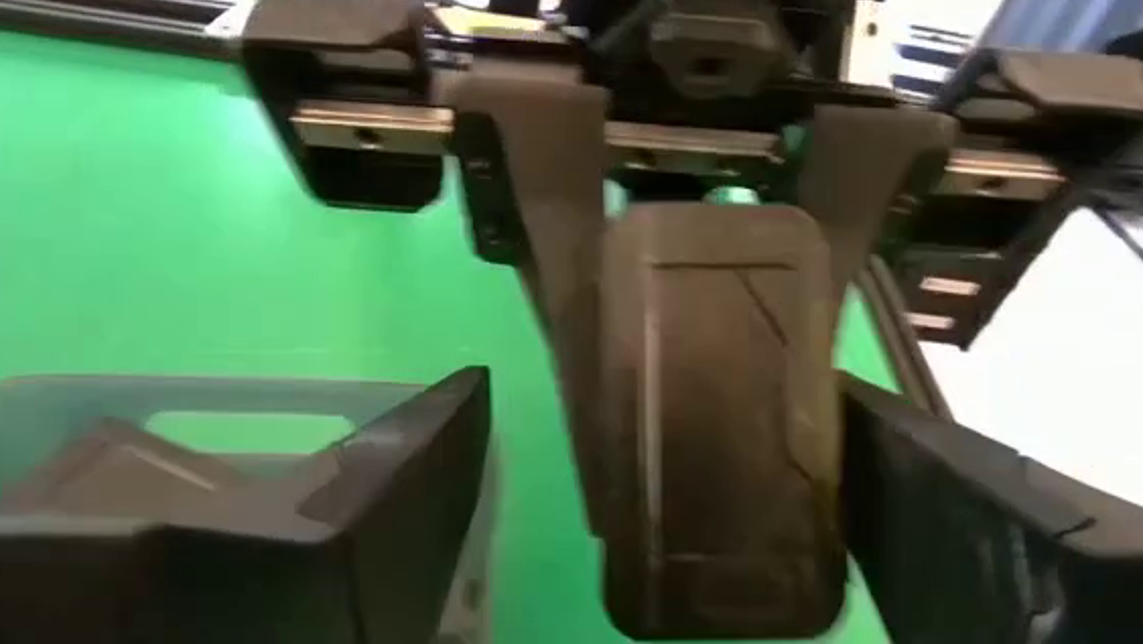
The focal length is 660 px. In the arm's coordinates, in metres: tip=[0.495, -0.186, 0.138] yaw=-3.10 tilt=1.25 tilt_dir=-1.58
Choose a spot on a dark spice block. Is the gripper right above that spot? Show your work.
Dark spice block: at (719, 419)
Where the gripper would land: (653, 401)
Offset right in the image ~ 0.004 m
Offset up in the image ~ -0.016 m
Image right, in the arm's axes = (cos(yaw), sin(yaw)) = (cos(-3.10), sin(-3.10)) = (-0.999, -0.042)
Image up, in the arm's axes = (-sin(yaw), cos(yaw)) = (0.042, -0.999)
Move = offset right * image right + offset up * image up = 0.004 * (-0.999, -0.042) + (-0.016) * (0.042, -0.999) = (-0.005, 0.016) m
New position = tip + move = (0.495, -0.186) + (-0.005, 0.016) = (0.490, -0.170) m
Distance to move = sqrt((-0.005)**2 + 0.016**2) = 0.017 m
Lined up (within 0.02 m)? 0.017 < 0.02, so yes
